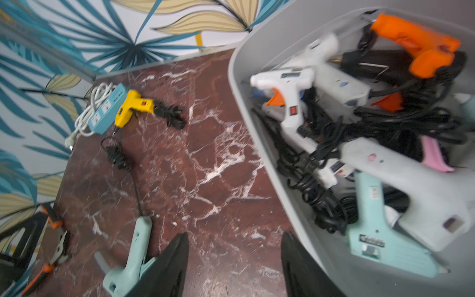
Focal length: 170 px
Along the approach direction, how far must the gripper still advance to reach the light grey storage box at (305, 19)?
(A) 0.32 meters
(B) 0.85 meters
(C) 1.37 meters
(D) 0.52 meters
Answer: A
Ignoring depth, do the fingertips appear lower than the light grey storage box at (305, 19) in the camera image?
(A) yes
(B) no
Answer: A
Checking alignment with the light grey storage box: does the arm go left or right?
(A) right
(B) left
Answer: A
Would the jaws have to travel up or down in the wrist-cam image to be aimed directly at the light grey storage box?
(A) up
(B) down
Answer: A
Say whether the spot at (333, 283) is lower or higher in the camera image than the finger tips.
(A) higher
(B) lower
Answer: B
